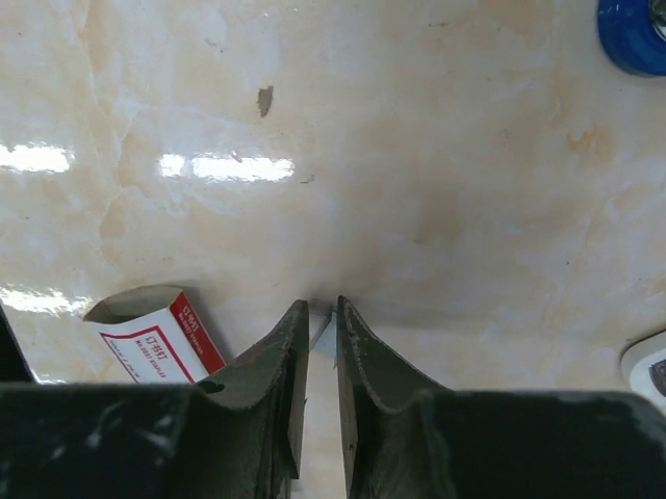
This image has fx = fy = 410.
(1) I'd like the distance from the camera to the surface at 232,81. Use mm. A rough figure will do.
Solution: 116 millimeters
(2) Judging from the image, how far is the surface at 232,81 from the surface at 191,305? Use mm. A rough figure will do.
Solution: 84 millimeters
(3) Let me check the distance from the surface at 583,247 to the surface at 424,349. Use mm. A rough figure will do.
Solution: 67 millimeters
